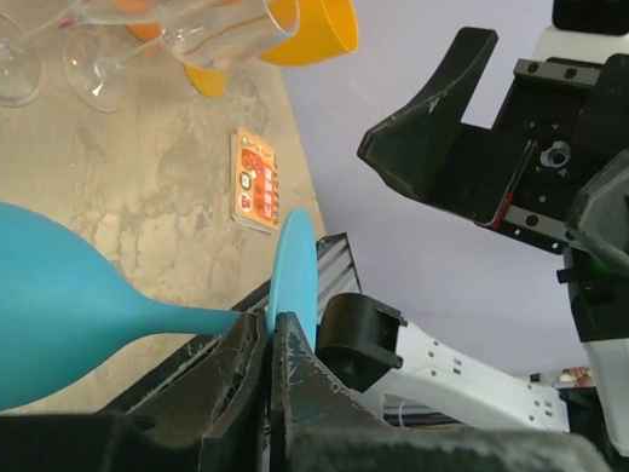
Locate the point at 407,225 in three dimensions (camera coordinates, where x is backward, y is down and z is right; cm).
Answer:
(-77.0, -1.5, 13.5)

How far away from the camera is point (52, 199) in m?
0.37

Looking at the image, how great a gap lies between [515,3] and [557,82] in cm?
42.6

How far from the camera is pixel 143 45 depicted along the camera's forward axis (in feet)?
1.54

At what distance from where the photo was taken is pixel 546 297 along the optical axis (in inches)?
28.76

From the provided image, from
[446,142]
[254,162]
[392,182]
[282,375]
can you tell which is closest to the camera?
[282,375]

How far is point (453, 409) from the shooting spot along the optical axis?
0.50 metres

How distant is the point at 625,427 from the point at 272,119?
512 millimetres

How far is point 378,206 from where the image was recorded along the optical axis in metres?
0.78

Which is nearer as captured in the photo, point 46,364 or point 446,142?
point 46,364

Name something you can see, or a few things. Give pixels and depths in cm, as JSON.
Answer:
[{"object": "small orange card", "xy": [255, 179], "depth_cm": 60.8}]

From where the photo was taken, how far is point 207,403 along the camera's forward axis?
8.1 centimetres

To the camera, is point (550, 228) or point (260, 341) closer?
point (260, 341)

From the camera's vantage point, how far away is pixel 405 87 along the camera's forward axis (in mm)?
708

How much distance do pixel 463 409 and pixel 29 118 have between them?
447mm

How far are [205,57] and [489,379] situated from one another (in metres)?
0.39

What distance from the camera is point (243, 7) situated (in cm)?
32.6

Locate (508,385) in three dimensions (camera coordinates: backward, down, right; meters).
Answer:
(-0.518, 0.148, 0.191)
